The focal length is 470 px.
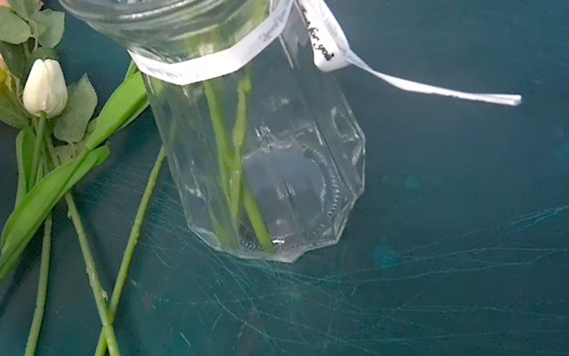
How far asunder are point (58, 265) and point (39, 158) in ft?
0.289

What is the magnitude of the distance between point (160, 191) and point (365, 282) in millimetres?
149

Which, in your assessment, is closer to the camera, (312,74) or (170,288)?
(312,74)

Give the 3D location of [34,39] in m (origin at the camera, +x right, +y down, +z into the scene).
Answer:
(-0.237, -0.122, 0.405)

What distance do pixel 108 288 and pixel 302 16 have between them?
20.7 centimetres

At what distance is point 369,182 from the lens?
304 mm

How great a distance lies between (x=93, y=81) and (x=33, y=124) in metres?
0.067

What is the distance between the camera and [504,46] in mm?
338

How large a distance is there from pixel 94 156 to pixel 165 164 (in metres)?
0.057

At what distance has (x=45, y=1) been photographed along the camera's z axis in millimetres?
480

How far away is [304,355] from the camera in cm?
25.6

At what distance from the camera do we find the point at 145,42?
0.151m

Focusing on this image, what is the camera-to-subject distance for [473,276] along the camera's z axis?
0.265 metres

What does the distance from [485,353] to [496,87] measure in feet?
0.514

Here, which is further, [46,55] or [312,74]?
[46,55]

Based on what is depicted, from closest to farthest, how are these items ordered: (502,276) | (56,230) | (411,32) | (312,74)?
(312,74), (502,276), (56,230), (411,32)

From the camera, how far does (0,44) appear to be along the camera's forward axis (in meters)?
0.373

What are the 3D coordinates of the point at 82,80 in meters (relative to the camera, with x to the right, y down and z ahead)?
(-0.177, -0.080, 0.382)

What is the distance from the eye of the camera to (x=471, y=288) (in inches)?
10.34

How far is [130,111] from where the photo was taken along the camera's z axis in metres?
0.350

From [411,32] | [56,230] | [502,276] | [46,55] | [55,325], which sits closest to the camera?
[502,276]

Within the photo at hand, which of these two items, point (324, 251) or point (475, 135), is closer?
point (324, 251)

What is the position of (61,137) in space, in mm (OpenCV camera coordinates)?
(-183, -32, 357)
